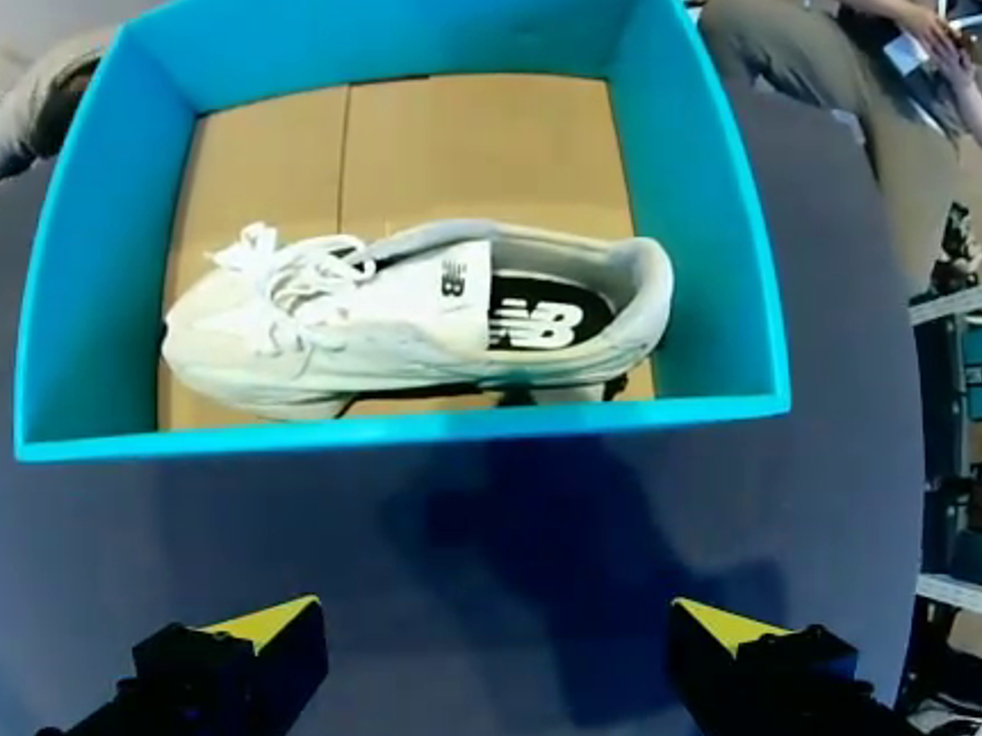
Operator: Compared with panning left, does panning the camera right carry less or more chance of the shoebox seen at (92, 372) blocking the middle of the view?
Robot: less
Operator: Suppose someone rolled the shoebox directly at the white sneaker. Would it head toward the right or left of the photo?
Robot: right
